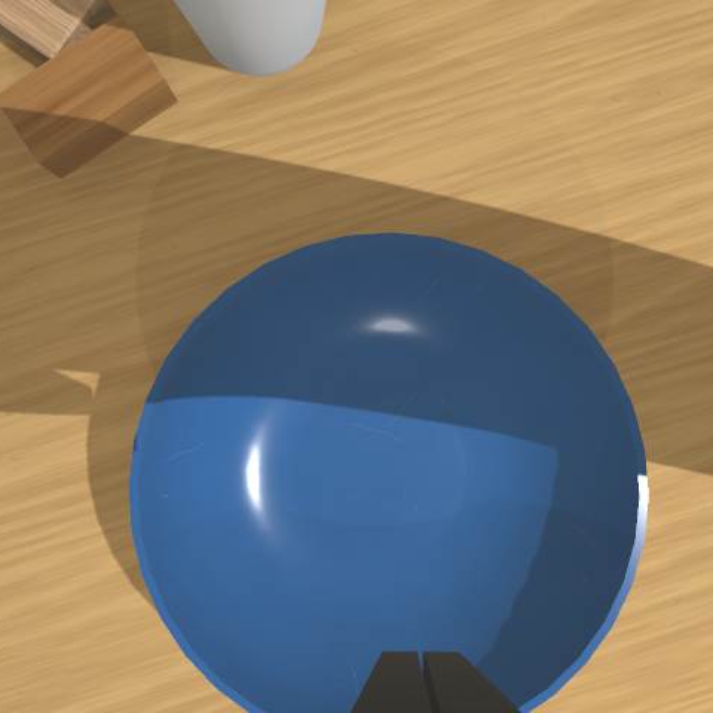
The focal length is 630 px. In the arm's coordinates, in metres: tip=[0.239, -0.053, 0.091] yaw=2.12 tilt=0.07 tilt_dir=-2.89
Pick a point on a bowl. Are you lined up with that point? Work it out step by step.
Bowl: at (386, 476)
Spot straight below the gripper: (366, 483)
Gap right in the image ≈ 0.008 m
Gap up in the image ≈ 0.003 m
Image right, in the arm's axes = (cos(yaw), sin(yaw)) = (cos(2.12), sin(2.12)) = (-0.522, 0.853)
Image up, in the arm's axes = (-sin(yaw), cos(yaw)) = (-0.853, -0.522)
Move = gap right × image right + gap up × image up = 0.008 × (-0.522, 0.853) + 0.003 × (-0.853, -0.522) = (-0.007, 0.005) m
New position = tip + move = (0.239, -0.053) + (-0.007, 0.005) = (0.232, -0.048) m
Length of the move = √((-0.007)² + 0.005²) = 0.009 m
Lined up (within 0.02 m)? 0.009 < 0.02, so yes
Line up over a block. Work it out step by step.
Block: at (86, 98)
Spot straight below the gripper: (366, 483)
Gap right in the image ≈ -0.104 m
Gap up in the image ≈ 0.146 m
Image right, in the arm's axes = (cos(yaw), sin(yaw)) = (cos(2.12), sin(2.12)) = (-0.522, 0.853)
Image up, in the arm's axes = (-sin(yaw), cos(yaw)) = (-0.853, -0.522)
Move = gap right × image right + gap up × image up = -0.104 × (-0.522, 0.853) + 0.146 × (-0.853, -0.522) = (-0.070, -0.165) m
New position = tip + move = (0.239, -0.053) + (-0.070, -0.165) = (0.169, -0.218) m
Length of the move = √((-0.070)² + (-0.165)²) = 0.179 m
Already lined up (within 0.02 m)? 0.179 ≥ 0.02, so no
